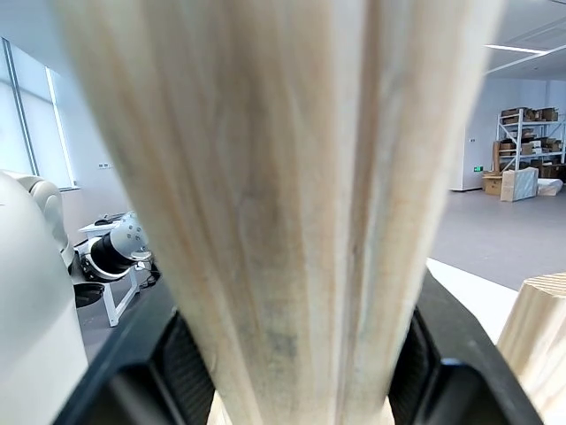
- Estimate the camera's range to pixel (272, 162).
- Close to 0.042 m.
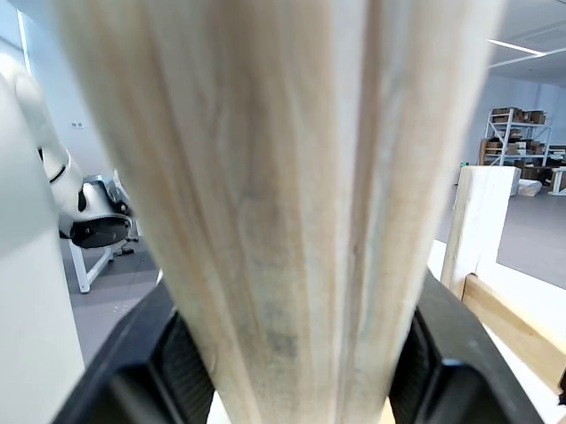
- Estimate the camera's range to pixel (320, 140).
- Close to 0.040 m.
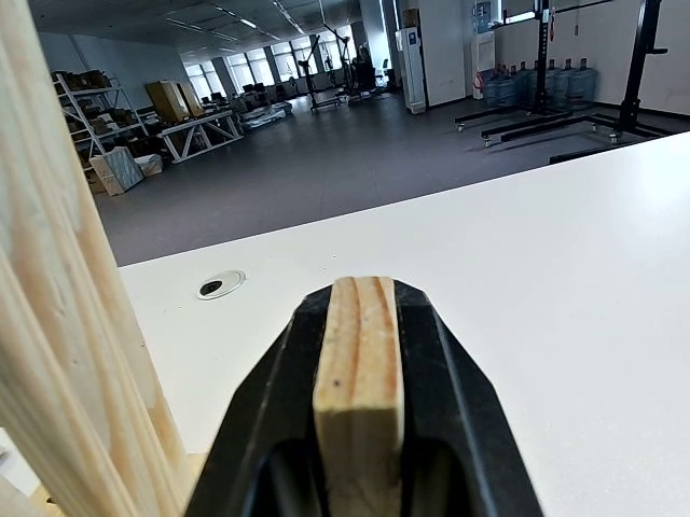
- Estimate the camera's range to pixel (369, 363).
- Close to 0.064 m.
